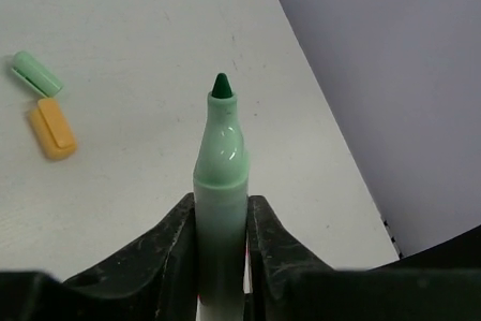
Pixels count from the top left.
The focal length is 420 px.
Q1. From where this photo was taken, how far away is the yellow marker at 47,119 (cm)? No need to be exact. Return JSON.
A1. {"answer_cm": 32}

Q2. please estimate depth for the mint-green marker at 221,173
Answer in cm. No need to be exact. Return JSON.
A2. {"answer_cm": 11}

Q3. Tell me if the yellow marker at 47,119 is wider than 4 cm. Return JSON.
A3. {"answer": false}

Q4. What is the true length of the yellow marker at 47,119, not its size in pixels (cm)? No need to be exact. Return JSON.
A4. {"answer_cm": 5}

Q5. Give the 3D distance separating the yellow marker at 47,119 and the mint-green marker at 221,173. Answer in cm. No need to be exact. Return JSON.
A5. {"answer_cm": 25}

